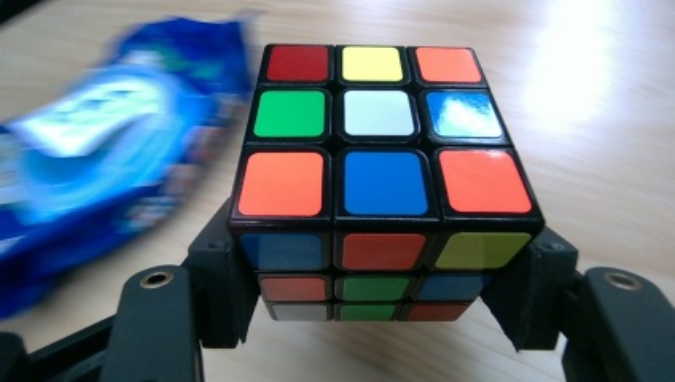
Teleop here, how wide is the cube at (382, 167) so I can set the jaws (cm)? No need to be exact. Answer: 6 centimeters.
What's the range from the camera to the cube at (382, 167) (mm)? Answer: 69 millimeters.
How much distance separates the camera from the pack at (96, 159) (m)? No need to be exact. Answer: 0.17 meters.
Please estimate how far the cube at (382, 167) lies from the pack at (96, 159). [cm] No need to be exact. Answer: 17 centimeters.
